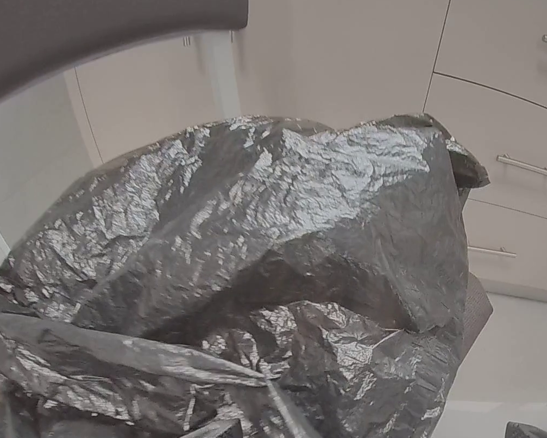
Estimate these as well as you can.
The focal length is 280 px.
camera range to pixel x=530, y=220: 0.449 m
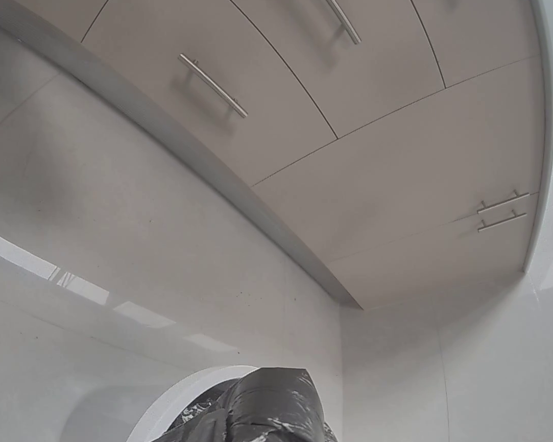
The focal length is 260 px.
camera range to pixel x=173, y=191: 0.565 m
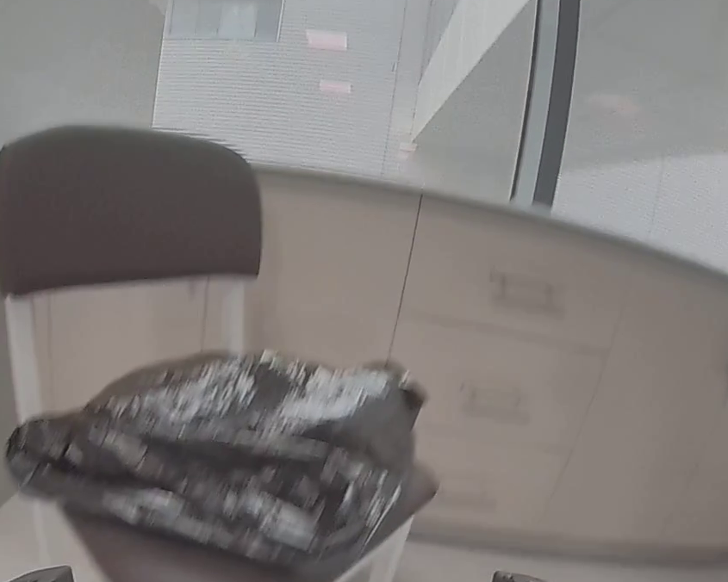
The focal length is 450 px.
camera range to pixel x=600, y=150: 1.266 m
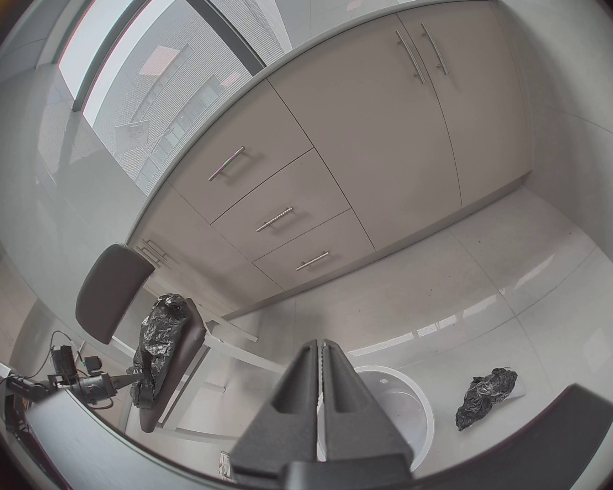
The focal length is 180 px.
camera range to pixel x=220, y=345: 0.431 m
